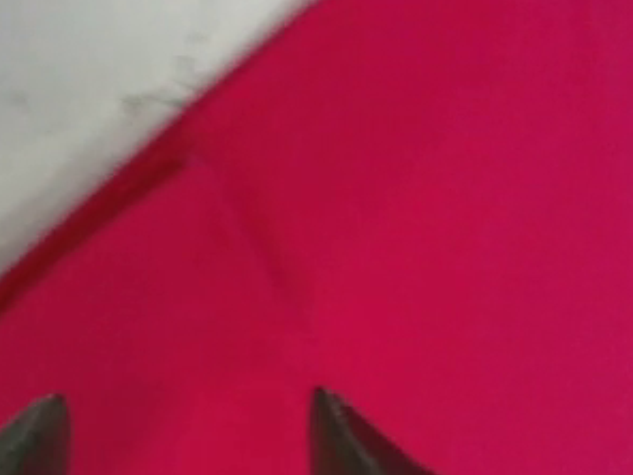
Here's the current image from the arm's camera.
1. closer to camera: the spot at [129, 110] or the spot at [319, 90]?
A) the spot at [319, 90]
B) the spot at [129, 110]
B
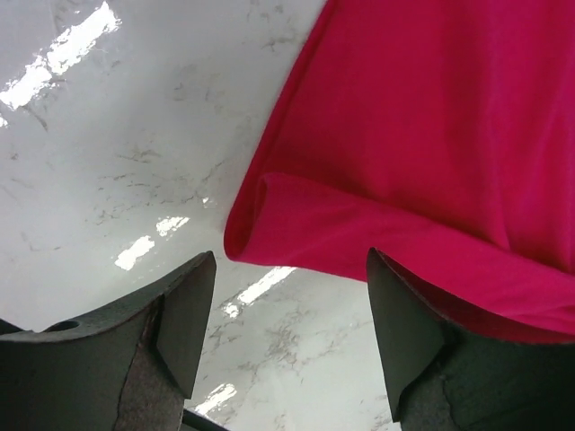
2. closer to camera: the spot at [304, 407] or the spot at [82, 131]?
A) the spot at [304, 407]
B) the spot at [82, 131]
B
